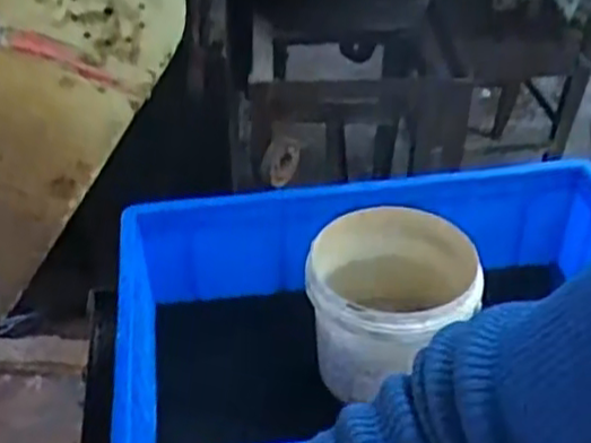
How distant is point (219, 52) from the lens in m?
1.38

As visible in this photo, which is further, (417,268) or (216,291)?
(216,291)

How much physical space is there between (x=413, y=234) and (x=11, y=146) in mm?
742

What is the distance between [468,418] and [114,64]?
3.329ft

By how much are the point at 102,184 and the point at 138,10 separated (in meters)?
0.34

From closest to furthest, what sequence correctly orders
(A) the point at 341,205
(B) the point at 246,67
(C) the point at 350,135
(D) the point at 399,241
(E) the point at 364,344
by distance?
(E) the point at 364,344 < (D) the point at 399,241 < (A) the point at 341,205 < (B) the point at 246,67 < (C) the point at 350,135

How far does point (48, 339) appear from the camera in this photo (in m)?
1.65

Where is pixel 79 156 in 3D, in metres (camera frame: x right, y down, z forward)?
(-0.353, -0.106, 1.265)

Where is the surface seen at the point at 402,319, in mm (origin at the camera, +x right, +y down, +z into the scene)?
(92, 84, 680)

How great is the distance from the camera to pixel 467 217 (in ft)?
2.95

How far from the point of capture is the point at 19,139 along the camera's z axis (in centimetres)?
124.0

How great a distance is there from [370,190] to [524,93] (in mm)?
1968

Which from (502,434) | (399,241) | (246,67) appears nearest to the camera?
(502,434)

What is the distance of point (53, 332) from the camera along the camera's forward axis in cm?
165.5

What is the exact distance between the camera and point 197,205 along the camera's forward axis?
856 mm

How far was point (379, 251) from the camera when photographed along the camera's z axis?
81.5 centimetres

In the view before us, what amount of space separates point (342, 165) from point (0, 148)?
1.52m

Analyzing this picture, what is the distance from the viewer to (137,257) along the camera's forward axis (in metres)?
0.87

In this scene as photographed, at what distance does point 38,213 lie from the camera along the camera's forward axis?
4.400 ft

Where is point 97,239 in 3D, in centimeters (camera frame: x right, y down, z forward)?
(-35.6, 3.2, 139.1)

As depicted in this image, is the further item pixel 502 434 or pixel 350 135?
pixel 350 135

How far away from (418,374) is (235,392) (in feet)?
1.70
